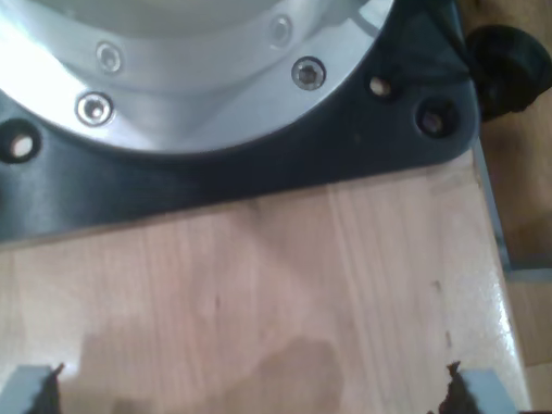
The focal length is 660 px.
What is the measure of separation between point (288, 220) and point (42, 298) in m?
0.067

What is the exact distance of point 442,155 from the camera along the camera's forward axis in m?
0.179

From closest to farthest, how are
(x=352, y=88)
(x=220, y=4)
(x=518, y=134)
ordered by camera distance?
(x=220, y=4), (x=352, y=88), (x=518, y=134)

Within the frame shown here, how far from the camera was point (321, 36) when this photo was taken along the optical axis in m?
0.128

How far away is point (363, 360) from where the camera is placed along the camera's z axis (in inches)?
7.00

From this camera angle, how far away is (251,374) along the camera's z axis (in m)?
0.175

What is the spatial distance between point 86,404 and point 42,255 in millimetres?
40

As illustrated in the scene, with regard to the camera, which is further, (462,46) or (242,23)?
(462,46)

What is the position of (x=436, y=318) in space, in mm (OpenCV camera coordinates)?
(43, 30, 180)

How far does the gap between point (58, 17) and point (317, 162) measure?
0.092 meters

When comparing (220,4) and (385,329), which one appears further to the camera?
(385,329)

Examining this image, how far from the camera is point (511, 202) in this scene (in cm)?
85.7

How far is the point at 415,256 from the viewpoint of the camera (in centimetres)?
18.1

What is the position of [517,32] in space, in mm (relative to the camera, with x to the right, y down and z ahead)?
(66, -48, 184)

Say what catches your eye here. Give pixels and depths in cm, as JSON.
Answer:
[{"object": "dark base plate", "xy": [193, 174], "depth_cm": 15.9}, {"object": "round silver flange", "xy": [182, 71], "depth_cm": 11.6}, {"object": "light wood tabletop", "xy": [281, 288], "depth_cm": 17.8}]

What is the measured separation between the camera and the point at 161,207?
17.3 cm

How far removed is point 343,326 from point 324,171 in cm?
4.2

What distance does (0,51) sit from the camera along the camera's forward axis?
0.159 meters
